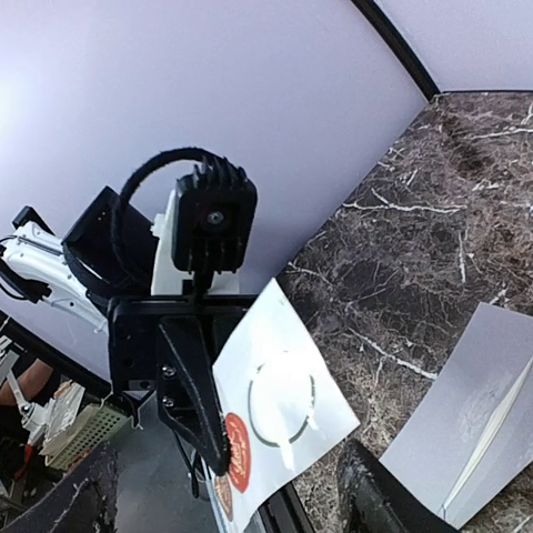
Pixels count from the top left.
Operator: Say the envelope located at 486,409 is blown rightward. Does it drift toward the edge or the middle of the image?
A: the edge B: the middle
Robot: A: the edge
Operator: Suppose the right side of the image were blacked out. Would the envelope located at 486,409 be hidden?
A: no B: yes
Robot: B: yes
